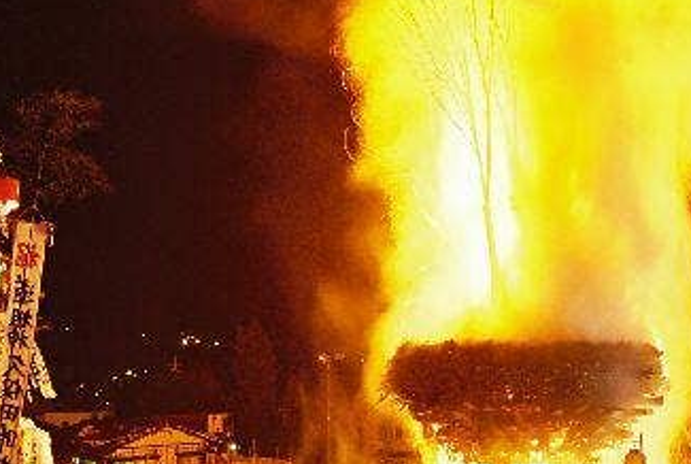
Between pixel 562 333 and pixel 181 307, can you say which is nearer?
pixel 562 333

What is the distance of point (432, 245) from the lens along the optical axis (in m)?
26.7

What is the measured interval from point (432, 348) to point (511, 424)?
5.31ft

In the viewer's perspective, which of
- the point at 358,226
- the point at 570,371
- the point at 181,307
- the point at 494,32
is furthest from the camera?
the point at 181,307

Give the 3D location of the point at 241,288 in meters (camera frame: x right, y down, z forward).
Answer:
(-4.37, 2.37, 59.29)

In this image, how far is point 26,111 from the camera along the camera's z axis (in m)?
30.4

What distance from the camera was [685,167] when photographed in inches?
1075

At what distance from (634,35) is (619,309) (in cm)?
538

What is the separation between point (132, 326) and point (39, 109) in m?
30.6

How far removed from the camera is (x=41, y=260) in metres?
20.1

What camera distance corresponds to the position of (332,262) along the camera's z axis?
161 ft

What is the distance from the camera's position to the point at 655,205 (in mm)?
25712

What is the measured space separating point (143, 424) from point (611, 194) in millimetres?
13990

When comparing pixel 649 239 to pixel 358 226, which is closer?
pixel 649 239

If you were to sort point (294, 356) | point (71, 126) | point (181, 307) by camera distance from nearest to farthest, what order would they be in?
point (71, 126), point (294, 356), point (181, 307)

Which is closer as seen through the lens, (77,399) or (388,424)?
(388,424)

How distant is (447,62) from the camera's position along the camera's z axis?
24969mm

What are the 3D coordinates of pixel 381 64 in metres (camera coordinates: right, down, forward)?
(0.72, -3.30, 27.96)

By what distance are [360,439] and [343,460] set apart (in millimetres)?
1147

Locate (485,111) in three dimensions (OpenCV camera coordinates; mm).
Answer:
(2480, -2122, 24849)

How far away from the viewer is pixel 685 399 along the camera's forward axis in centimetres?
2879

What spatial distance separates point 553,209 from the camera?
79.7 ft

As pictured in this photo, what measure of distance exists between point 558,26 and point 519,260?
4283 mm
